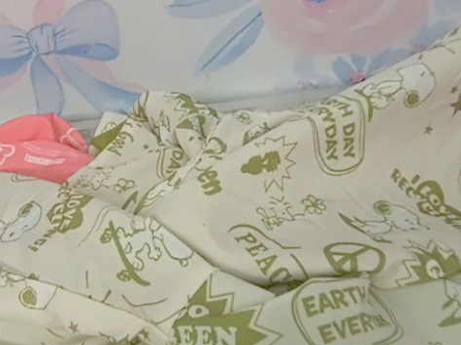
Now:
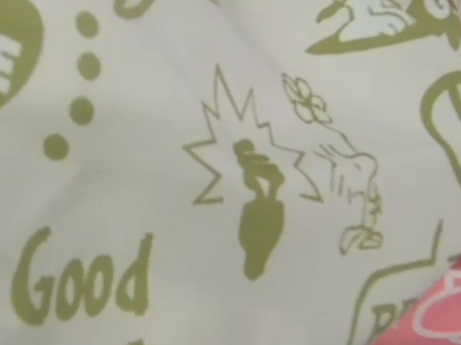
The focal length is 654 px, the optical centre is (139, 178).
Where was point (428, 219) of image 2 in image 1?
out of view
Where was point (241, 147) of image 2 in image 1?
out of view
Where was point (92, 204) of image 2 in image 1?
out of view
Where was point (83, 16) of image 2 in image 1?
out of view
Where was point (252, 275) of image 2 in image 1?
out of view
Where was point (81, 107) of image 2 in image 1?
out of view
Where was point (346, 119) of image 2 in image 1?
out of view
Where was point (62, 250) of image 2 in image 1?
out of view
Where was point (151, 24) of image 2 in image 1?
out of view
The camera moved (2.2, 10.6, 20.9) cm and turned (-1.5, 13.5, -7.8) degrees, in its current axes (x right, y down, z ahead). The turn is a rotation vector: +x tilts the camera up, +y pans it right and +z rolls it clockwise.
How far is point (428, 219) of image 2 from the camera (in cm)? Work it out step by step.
In image 1: out of view, so can't triangulate
Depth by eye ≈ 14.8 cm
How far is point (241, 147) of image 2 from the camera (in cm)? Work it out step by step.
In image 1: out of view, so can't triangulate
Depth by eye ≈ 11.8 cm
